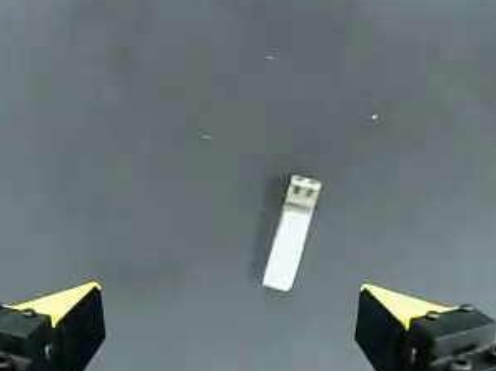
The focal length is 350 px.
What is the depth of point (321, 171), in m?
0.173
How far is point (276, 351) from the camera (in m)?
0.172
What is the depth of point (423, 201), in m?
0.165
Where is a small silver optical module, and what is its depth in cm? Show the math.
Pixel: (288, 236)
Edge pixels: (274, 290), (307, 177)
Size in pixels = √((307 - 274)² + (290 - 177)²) = 118 px
Physical size ≈ 5.9 cm
Distance = focal length · physical size / size in pixels = 350 · 5.9 / 118 = 17.5 cm
